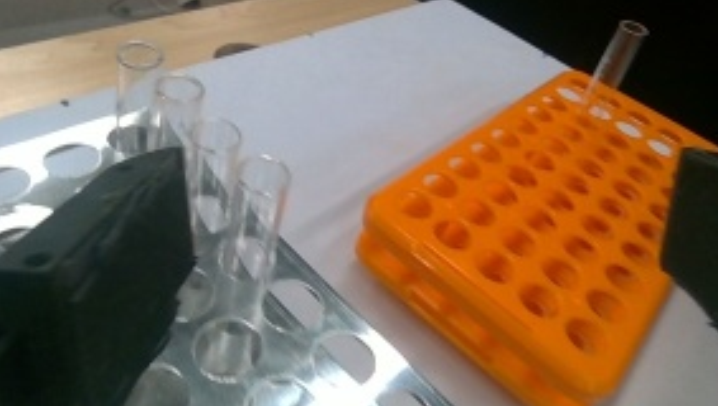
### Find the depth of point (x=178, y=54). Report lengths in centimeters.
42.3 centimetres

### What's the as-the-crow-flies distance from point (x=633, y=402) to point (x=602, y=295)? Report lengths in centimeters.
6.2 centimetres

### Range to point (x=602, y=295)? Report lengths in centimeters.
24.1 centimetres

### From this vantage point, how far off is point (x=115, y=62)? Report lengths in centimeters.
39.9 centimetres

